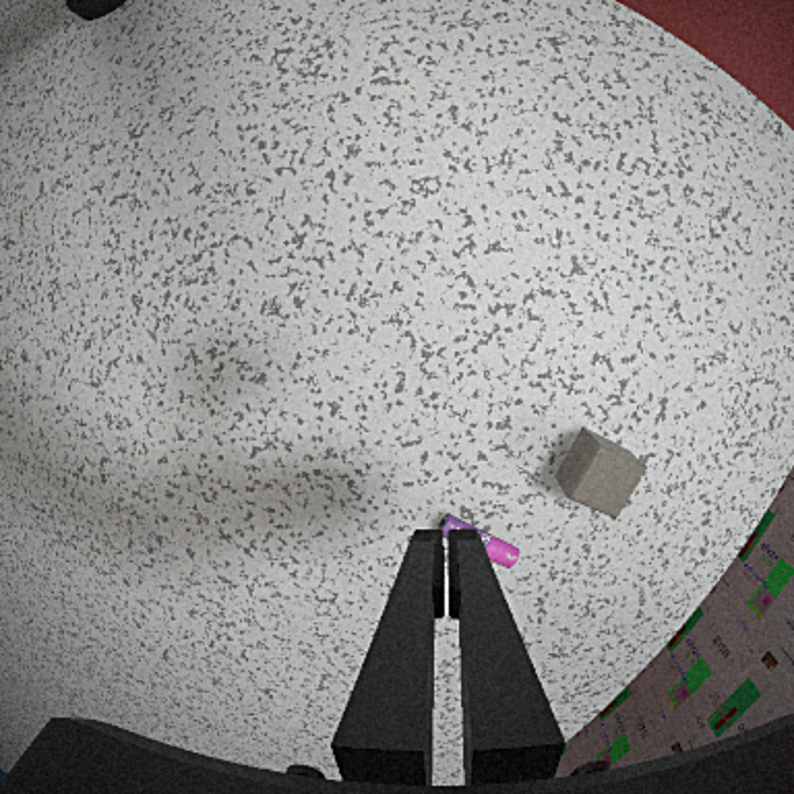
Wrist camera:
Before approaching the battery, the arm must first move 3.0 cm to the right and 6.9 cm down.
You point straight at point (701, 280) after moving 15.2 cm to the right and 8.8 cm up.
As shown by the wrist cam, the gripper reaches point (149, 582) in aim by moving down.
